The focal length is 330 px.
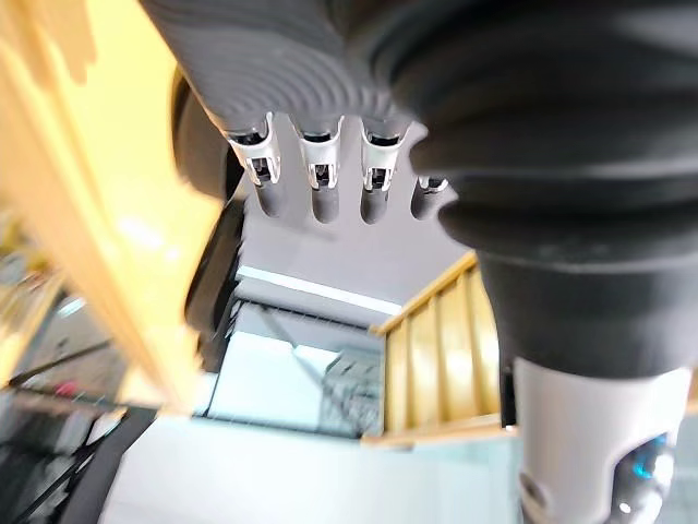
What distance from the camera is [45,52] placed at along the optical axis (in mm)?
111

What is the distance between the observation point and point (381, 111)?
88mm

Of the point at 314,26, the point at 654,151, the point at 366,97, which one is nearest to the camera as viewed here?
the point at 654,151

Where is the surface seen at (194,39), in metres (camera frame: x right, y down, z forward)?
(-0.033, -0.047, 0.066)

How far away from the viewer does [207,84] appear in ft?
0.27

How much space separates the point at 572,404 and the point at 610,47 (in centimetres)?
4.9

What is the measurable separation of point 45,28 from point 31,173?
6.6 cm

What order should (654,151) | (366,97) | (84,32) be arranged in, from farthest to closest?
(84,32)
(366,97)
(654,151)

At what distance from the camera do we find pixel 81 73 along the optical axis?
0.13 metres

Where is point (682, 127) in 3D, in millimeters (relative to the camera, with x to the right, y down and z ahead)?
(39, -18, 39)

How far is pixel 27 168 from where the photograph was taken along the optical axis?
0.14m

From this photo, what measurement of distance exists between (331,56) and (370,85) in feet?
0.04

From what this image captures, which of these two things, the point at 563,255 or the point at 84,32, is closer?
the point at 563,255

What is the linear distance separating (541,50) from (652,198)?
24 mm

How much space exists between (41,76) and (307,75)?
0.11m

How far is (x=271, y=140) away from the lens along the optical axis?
11.6 centimetres

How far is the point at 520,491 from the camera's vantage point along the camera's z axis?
6.3 centimetres

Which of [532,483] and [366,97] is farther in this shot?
[366,97]

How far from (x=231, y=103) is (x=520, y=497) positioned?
0.11 m

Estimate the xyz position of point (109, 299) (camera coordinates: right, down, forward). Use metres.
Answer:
(-0.186, 0.019, 0.247)

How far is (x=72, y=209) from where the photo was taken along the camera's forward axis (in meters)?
0.16

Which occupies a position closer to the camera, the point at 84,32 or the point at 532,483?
the point at 532,483

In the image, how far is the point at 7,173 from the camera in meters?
0.14
